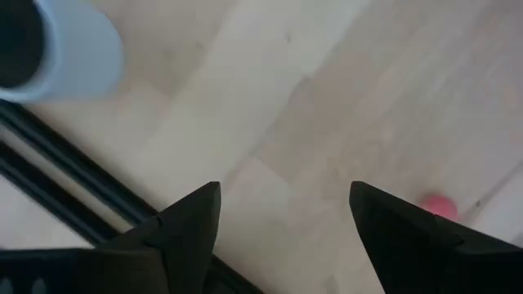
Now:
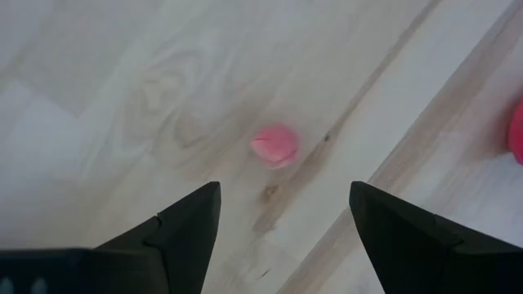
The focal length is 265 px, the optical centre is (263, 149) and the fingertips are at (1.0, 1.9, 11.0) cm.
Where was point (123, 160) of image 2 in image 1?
[319, 212]
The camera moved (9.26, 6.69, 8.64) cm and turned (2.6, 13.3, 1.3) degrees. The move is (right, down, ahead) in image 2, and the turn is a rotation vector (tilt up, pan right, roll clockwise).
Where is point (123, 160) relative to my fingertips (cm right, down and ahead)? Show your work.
In image 1: (319, 212)
Lens distortion: small
Corrected for the turn = (319, 212) rotated by (-2.6, -13.3, -1.3) degrees = (258, 223)
Parallax in x = 258 - 123 = 135 px
Pixels from centre = 258 - 263 = -5 px
Depth = (focal length * move right - pixels from centre * move ahead) / parallax = (265 * 9.26 - (-5) * 8.64) / 135 = (2453.9 - (-43.2)) / 135 = 2497.1 / 135 = 18.5 cm
Right of the camera = (x - centre x) * depth / focal length = (123 - 263) * 18.5 / 265 = -9.8 cm
Down from the camera = (y - centre y) * depth / focal length = (160 - 149) * 18.5 / 265 = 0.8 cm
From the fingertips = (right, down, depth) - fingertips = (-9.8, 0.8, 18.5) - (1.0, 1.9, 11.0) = (-10.8, -1.1, 7.5) cm
Is that point where the fingertips would close? no
